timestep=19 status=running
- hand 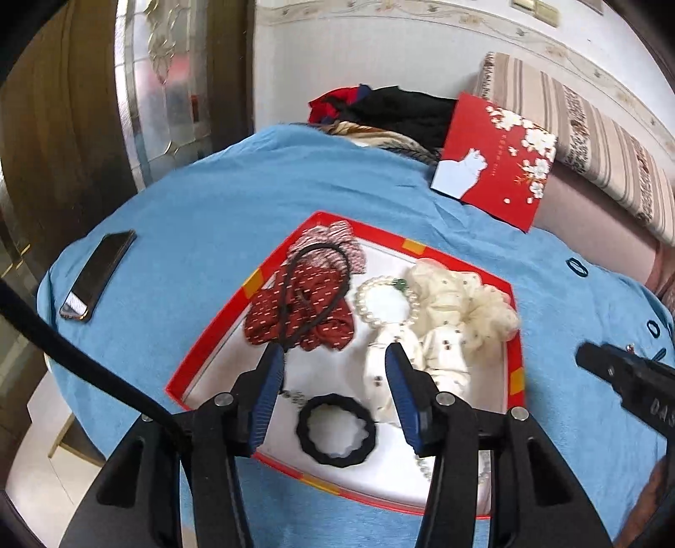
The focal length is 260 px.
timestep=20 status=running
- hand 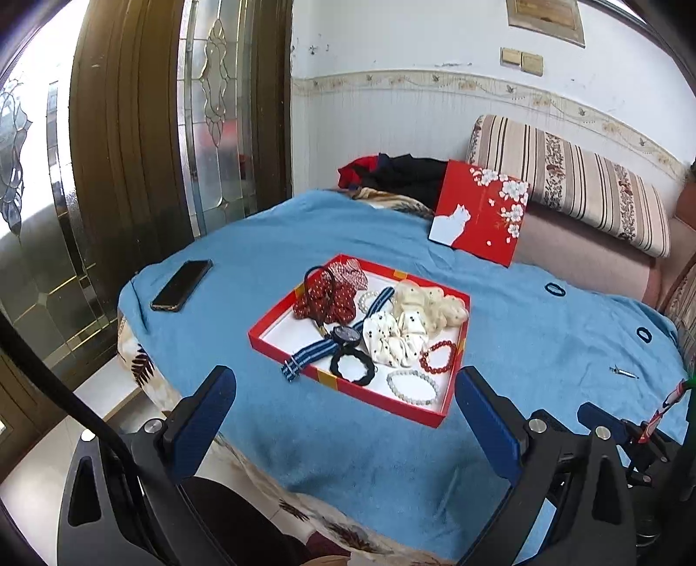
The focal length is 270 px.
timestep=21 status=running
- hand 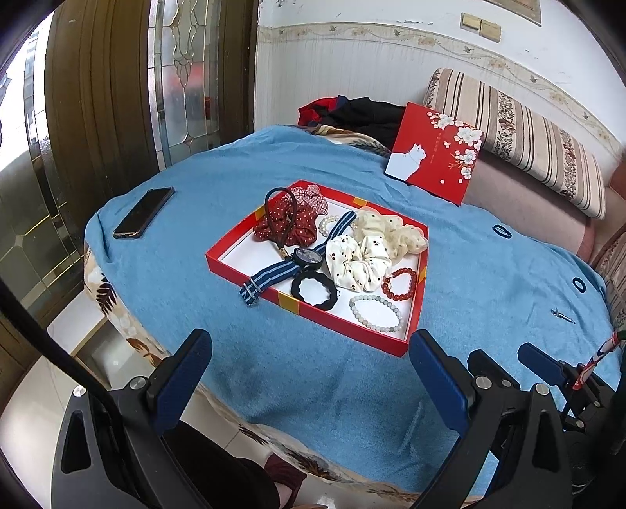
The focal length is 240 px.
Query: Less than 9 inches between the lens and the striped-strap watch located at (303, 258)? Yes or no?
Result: No.
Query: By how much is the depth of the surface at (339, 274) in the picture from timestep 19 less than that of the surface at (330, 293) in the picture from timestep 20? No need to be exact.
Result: 7 inches.
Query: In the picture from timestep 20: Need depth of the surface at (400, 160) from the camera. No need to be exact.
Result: ~35 inches.
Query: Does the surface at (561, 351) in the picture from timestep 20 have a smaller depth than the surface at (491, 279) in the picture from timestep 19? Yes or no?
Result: No.
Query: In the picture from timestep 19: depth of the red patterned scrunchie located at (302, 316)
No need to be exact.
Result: ~8 inches.
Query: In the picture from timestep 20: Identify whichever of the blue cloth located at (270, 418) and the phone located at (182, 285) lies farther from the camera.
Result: The phone.
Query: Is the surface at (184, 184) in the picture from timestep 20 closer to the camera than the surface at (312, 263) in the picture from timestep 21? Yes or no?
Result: No.
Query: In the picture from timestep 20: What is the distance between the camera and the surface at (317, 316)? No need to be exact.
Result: ~15 inches.
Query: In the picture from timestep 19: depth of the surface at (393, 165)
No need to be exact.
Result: ~21 inches.
